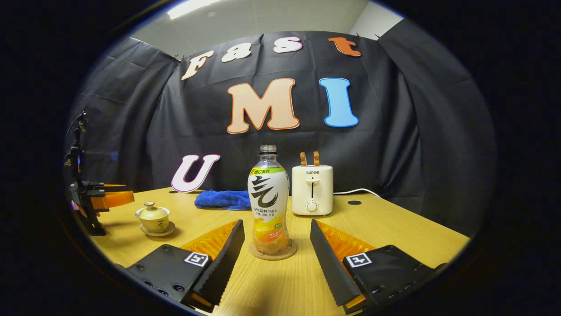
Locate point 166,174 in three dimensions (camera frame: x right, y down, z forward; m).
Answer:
(-0.829, 0.134, 0.814)

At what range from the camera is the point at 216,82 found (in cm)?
74.8

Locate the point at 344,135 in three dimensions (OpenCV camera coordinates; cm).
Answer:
(30.1, -11.9, 62.8)

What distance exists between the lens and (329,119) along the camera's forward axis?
640mm

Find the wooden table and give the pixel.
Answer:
[399, 238]

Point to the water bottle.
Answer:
(268,200)

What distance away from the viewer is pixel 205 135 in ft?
2.48

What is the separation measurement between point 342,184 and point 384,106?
0.52 metres

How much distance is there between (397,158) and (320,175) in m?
0.49

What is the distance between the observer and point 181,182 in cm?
66.7

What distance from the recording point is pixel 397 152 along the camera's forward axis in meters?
0.55

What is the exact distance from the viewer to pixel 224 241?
95 mm

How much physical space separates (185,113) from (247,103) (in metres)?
0.47

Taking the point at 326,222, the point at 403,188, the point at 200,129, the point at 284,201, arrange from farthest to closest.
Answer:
the point at 200,129 > the point at 403,188 > the point at 326,222 > the point at 284,201

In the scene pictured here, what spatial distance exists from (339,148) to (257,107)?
1.548 ft

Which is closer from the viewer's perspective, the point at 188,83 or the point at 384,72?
the point at 384,72

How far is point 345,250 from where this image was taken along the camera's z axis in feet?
0.27

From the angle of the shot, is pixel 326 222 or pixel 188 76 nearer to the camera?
pixel 326 222

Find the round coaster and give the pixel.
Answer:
(273, 252)

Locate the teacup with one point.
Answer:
(153, 218)

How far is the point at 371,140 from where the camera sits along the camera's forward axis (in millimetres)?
595
